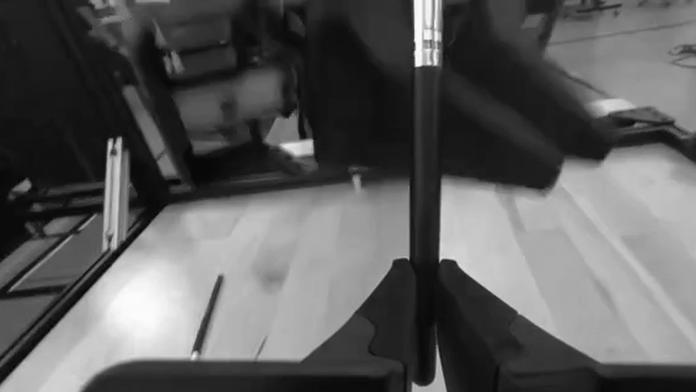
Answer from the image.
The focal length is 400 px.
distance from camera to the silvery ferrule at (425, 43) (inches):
4.0
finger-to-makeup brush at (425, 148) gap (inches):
1.5
